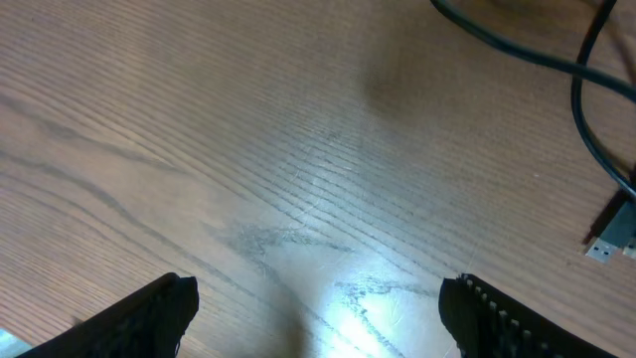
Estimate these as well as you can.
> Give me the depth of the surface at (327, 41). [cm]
Depth: 21.5 centimeters.
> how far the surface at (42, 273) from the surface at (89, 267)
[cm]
They're about 6.5 centimeters apart.
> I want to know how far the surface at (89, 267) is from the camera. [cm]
Somewhere near 30.8 centimeters.
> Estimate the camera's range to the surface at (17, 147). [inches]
About 11.7 inches from the camera.
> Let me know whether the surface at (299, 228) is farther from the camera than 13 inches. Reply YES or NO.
NO
